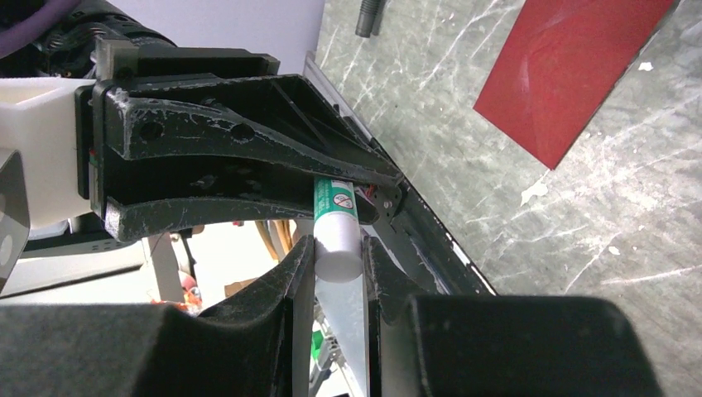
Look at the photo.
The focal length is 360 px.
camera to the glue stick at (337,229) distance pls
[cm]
14.0 cm.
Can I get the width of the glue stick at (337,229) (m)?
0.018 m.
